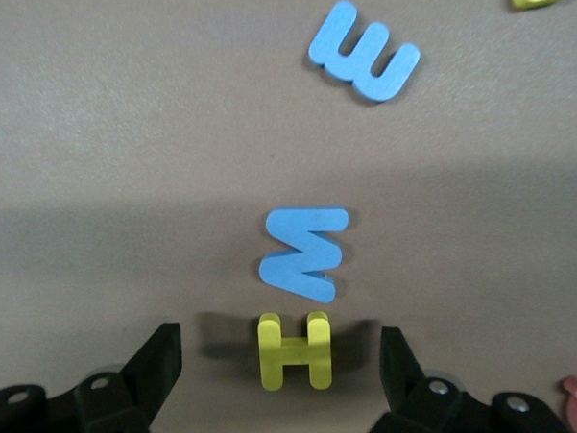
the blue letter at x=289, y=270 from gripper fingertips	4.1 cm
